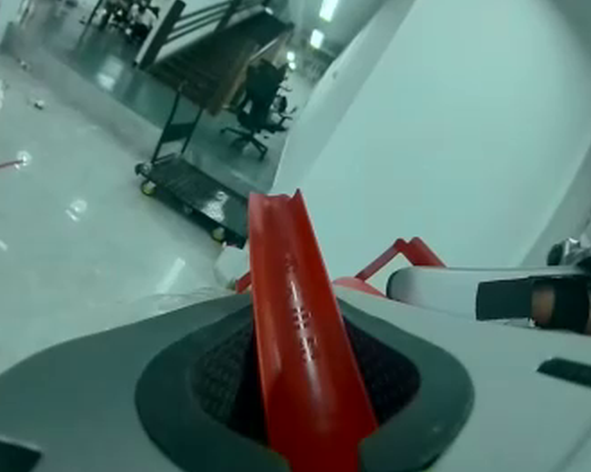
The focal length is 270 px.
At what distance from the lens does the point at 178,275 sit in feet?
4.758

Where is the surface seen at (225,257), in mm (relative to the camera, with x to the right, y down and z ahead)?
(-355, 118, 1405)

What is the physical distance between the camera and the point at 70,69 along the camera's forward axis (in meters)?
1.781

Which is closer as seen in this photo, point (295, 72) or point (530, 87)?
point (530, 87)

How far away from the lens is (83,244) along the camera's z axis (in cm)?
115.3

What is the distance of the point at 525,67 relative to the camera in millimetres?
994

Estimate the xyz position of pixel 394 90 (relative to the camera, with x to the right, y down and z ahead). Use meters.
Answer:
(0.438, -0.604, 1.016)

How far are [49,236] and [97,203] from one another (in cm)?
40.9

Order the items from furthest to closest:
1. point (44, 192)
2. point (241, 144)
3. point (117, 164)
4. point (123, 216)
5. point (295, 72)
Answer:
point (295, 72)
point (241, 144)
point (117, 164)
point (123, 216)
point (44, 192)

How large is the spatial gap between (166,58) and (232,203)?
11.313ft

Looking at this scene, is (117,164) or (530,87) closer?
(530,87)

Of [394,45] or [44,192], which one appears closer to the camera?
[394,45]

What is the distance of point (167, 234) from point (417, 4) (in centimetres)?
185.0

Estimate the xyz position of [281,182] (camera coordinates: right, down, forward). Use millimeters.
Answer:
(-109, -406, 2051)

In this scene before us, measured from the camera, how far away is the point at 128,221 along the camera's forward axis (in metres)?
1.473

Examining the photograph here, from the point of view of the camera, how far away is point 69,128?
1638mm

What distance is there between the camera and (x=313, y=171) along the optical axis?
1.159 meters

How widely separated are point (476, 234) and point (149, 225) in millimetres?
1867

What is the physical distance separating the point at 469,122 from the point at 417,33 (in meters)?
0.493

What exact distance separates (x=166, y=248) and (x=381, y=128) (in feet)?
4.363

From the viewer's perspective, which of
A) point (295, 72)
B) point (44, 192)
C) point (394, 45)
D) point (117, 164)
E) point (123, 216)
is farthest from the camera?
point (295, 72)

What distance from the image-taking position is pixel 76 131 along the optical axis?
1674 millimetres

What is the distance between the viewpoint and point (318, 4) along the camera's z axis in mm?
3380
